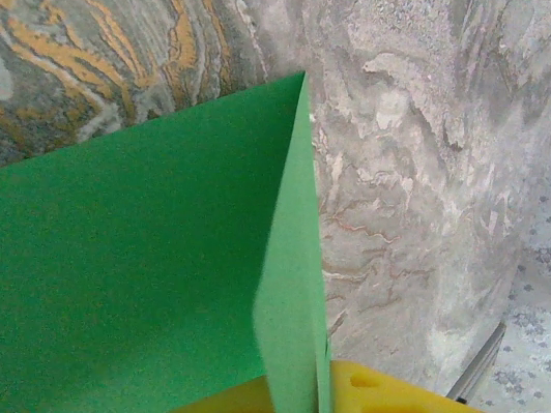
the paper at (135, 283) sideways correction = 4 centimeters to the left
